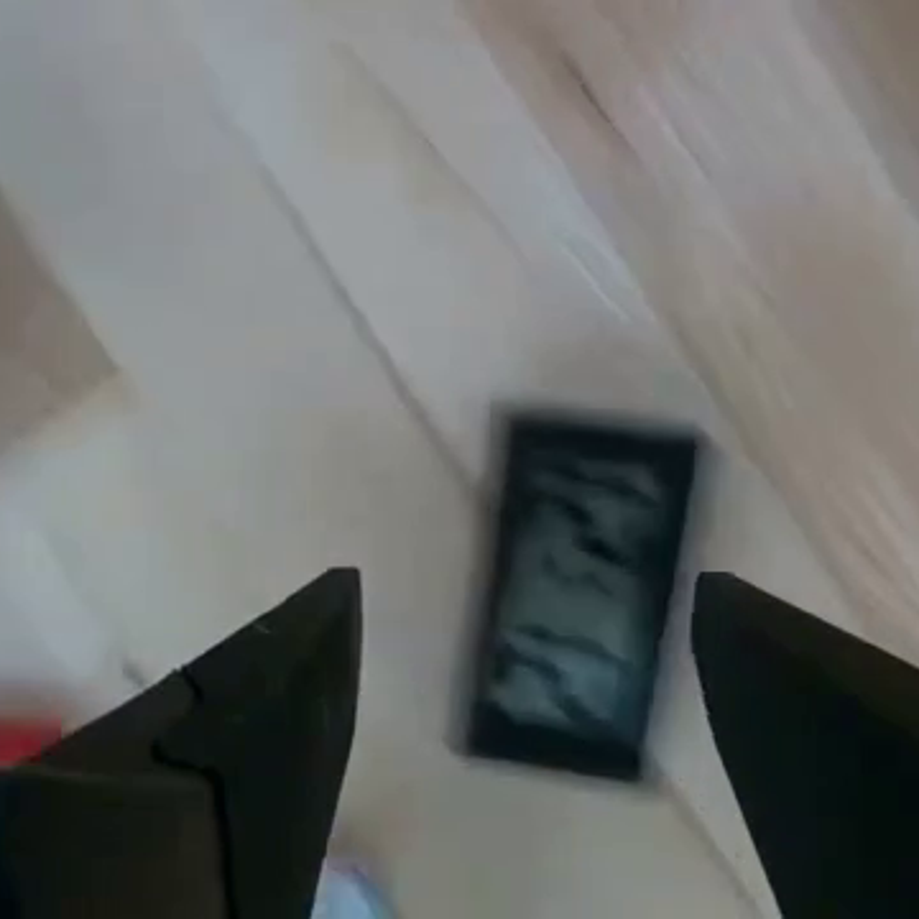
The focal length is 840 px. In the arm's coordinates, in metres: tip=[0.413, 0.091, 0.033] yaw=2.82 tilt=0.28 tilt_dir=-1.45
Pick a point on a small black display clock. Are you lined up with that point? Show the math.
Small black display clock: at (578, 593)
Where the gripper would land: (537, 556)
Error right in the image ≈ 0.007 m
Error up in the image ≈ -0.006 m
Image right, in the arm's axes = (cos(yaw), sin(yaw)) = (cos(2.82), sin(2.82)) = (-0.949, 0.316)
Image up, in the arm's axes = (-sin(yaw), cos(yaw)) = (-0.316, -0.949)
Move = error right × image right + error up × image up = 0.007 × (-0.949, 0.316) + (-0.006) × (-0.316, -0.949) = (-0.005, 0.008) m
Target = tip + move = (0.413, 0.091) + (-0.005, 0.008) = (0.408, 0.099) m
Distance to move = √((-0.005)² + 0.008²) = 0.009 m
Lined up (within 0.02 m)? 0.009 < 0.02, so yes
